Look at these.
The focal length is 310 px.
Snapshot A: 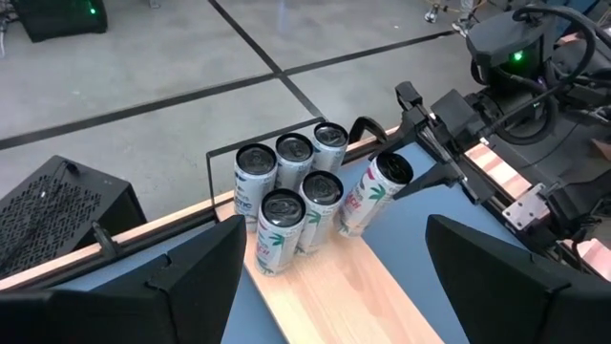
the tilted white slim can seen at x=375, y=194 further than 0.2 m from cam Yes.
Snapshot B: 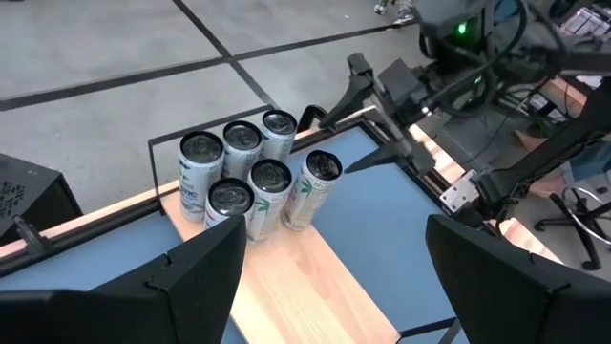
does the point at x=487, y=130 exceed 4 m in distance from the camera No.
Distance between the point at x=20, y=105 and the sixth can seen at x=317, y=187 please 1.67 m.
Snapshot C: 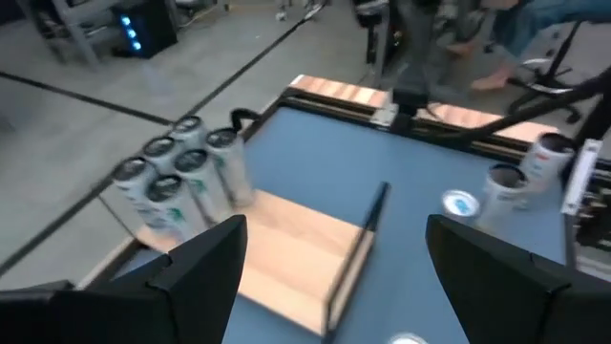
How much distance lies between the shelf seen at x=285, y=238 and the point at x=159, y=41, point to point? 3.18 m.
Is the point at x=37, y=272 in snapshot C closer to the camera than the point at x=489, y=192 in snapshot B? No.
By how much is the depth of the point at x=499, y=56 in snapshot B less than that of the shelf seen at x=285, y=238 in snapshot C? 0.21 m.
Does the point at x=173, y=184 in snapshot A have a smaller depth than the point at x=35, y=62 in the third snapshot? Yes.
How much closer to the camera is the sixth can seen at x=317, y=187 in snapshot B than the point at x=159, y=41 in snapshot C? 2.59 m.
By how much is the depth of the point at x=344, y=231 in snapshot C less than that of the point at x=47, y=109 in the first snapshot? 1.02 m.
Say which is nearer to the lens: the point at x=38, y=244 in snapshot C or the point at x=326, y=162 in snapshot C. The point at x=326, y=162 in snapshot C.
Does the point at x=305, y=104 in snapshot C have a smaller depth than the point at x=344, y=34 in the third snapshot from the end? Yes.
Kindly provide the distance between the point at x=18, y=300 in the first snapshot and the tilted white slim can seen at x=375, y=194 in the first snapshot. 0.40 m.
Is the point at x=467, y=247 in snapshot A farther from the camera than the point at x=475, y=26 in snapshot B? No.
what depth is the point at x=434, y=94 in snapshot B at 0.36 m.
